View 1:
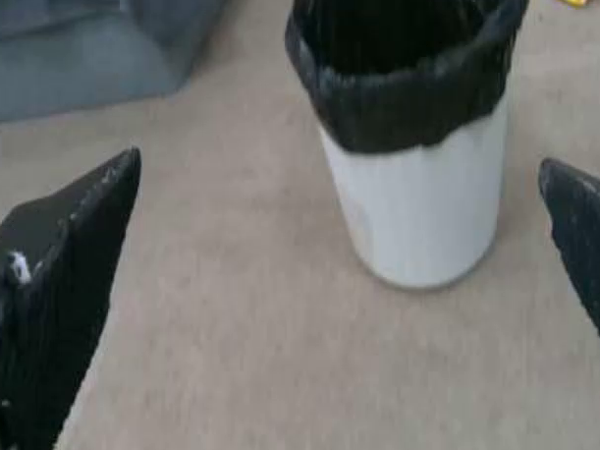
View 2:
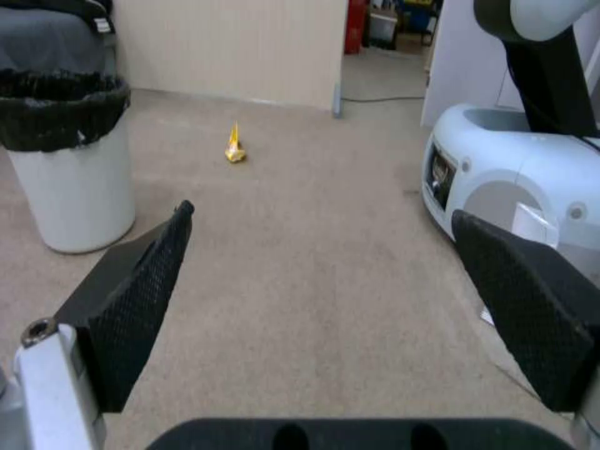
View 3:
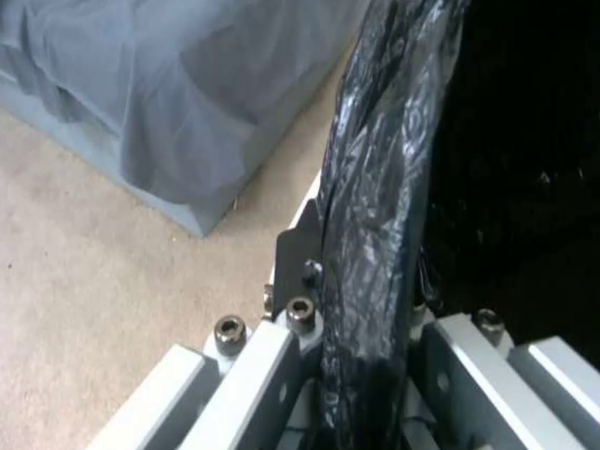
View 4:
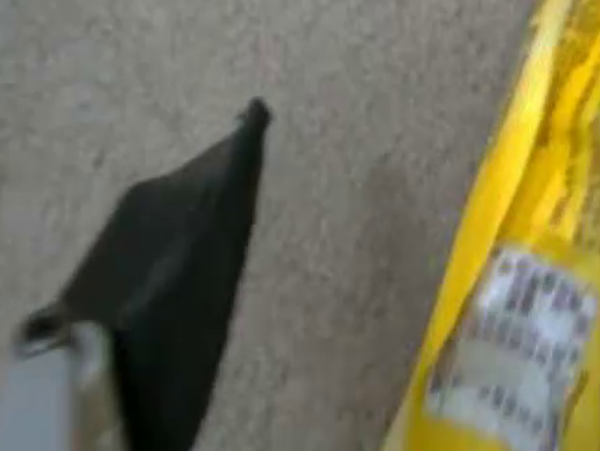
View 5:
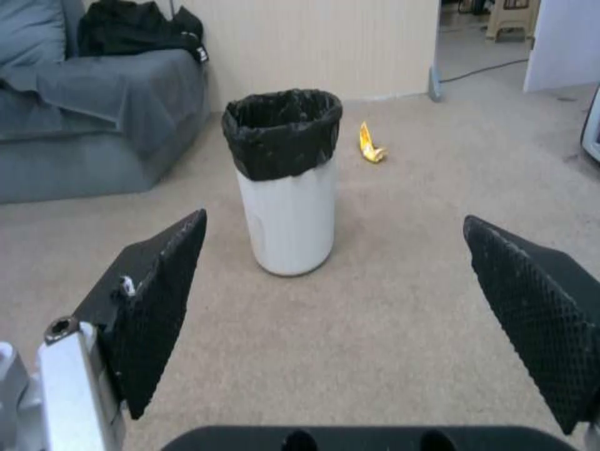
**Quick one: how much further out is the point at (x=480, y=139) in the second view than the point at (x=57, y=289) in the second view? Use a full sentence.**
The extra depth of the point at (x=480, y=139) in the second view over the point at (x=57, y=289) in the second view is 11.4 centimetres.

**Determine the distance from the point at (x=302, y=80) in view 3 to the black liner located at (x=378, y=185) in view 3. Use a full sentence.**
The black liner located at (x=378, y=185) in view 3 lies at a distance from the point at (x=302, y=80) in view 3 of about 56.1 centimetres.

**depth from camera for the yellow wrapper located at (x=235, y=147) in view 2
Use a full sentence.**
From the lens, the yellow wrapper located at (x=235, y=147) in view 2 is about 109.4 centimetres away.

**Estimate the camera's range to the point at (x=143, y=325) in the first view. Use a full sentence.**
The distance between the lens and the point at (x=143, y=325) in the first view is 66.1 centimetres.

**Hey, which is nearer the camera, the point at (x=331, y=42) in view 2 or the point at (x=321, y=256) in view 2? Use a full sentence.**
Comparing the point at (x=331, y=42) in view 2 and the point at (x=321, y=256) in view 2, the smaller distance from the camera belongs to the point at (x=321, y=256) in view 2.

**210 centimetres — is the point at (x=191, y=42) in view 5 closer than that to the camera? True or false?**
True.

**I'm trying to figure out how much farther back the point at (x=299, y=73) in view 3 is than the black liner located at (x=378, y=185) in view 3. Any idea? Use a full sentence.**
The distance from the camera to the point at (x=299, y=73) in view 3 exceeds that to the black liner located at (x=378, y=185) in view 3 by 50.5 centimetres.

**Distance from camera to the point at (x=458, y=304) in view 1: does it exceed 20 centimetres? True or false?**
True.

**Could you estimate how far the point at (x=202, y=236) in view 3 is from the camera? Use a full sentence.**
Measured from the camera, the point at (x=202, y=236) in view 3 is 60.8 centimetres away.

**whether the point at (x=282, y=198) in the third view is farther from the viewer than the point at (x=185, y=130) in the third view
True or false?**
True.

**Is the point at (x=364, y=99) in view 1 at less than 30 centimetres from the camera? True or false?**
False.

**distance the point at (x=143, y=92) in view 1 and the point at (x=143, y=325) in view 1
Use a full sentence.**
Measured in 3D, the distance from the point at (x=143, y=92) in view 1 to the point at (x=143, y=325) in view 1 is 48.9 centimetres.

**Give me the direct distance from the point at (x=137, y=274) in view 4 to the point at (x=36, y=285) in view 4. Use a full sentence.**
The estimated distance from the point at (x=36, y=285) in view 4 to the point at (x=137, y=274) in view 4 is 9.3 centimetres.

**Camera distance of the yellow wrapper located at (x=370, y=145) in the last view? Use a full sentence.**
In camera coordinates, the yellow wrapper located at (x=370, y=145) in the last view has a depth of 106.7 centimetres.

